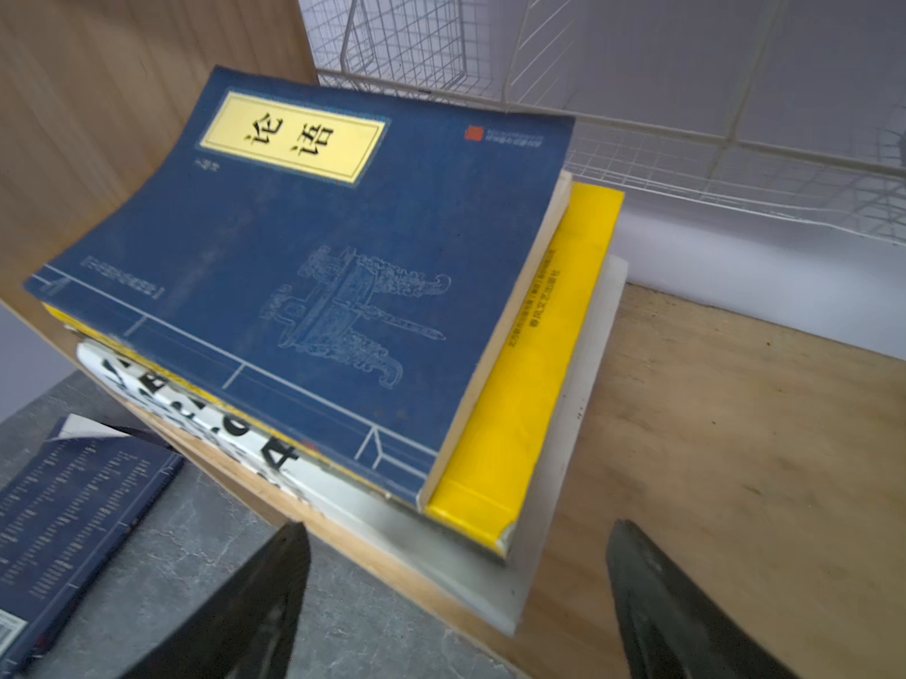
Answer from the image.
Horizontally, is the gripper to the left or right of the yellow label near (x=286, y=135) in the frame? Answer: right
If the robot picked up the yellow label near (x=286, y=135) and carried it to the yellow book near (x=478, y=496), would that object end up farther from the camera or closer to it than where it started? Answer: closer
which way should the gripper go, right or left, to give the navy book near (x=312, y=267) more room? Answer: right
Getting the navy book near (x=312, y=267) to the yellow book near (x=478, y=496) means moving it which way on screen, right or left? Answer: right
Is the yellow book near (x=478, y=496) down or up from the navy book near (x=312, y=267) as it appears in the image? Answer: down
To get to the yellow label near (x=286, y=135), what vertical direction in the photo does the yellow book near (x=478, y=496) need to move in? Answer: up
